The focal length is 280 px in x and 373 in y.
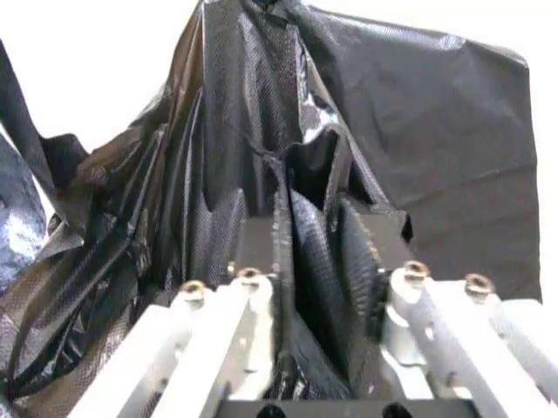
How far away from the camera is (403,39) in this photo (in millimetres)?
181

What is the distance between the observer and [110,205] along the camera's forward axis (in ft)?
0.57

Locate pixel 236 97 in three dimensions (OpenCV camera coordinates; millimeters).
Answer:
(-23, -50, 165)

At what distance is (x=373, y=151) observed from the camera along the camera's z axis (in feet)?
0.62

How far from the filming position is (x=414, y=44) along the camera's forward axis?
0.590 ft

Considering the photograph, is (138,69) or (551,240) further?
(138,69)

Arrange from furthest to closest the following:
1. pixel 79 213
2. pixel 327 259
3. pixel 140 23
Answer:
pixel 140 23 > pixel 79 213 > pixel 327 259

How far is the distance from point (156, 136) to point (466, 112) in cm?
19.8

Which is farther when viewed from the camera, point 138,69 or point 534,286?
point 138,69

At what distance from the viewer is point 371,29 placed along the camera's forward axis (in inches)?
7.20

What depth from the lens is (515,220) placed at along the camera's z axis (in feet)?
0.60

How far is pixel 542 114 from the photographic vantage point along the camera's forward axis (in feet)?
0.57

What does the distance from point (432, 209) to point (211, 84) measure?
0.15 meters

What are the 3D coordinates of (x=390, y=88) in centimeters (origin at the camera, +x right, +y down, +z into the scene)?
(7.5, -6.1, 18.5)

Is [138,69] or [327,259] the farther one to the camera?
[138,69]

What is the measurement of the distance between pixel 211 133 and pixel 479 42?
0.562 ft

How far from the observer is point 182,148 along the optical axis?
0.577 feet

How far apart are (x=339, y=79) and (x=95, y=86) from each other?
220mm

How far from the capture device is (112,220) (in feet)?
0.57

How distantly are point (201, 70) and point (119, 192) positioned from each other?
76mm

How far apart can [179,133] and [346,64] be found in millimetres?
111

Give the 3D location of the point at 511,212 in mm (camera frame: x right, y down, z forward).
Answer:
(154, 1, 183)

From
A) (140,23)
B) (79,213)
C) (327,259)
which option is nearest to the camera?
(327,259)
